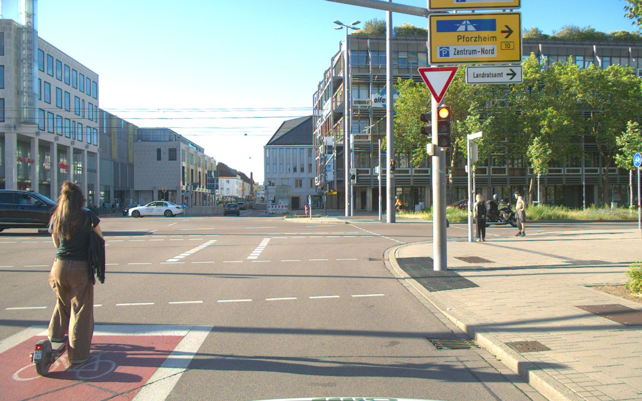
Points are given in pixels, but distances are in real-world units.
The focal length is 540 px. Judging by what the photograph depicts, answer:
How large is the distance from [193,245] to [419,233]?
985 centimetres

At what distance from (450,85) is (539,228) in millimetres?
16349

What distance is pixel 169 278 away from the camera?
32.9ft

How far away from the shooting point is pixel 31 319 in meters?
6.69

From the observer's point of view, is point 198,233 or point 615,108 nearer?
point 198,233

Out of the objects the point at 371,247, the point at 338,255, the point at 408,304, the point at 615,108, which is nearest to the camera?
the point at 408,304

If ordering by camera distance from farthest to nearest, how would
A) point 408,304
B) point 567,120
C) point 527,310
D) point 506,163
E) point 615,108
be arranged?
point 506,163 > point 615,108 > point 567,120 > point 408,304 > point 527,310

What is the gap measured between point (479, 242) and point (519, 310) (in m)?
10.8

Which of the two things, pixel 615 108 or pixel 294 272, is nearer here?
pixel 294 272

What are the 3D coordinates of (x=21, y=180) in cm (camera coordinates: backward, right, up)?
(-6882, -3883, 200)

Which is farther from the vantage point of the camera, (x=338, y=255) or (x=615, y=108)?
(x=615, y=108)

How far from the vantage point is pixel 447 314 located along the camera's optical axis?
7233mm

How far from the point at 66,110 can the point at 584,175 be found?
69353mm

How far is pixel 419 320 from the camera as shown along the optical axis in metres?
6.91

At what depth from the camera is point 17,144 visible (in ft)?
200

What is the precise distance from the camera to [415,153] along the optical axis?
6237cm

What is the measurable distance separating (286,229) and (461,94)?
41.1 m

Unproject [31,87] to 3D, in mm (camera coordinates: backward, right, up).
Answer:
(-61187, -33378, 11875)

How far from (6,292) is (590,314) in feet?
28.0

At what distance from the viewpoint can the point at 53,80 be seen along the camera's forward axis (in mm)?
70214

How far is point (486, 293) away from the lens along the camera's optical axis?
8.37 meters

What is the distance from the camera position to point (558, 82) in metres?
57.4

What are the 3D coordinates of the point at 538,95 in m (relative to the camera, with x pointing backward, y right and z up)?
(-58.01, 22.84, 10.45)
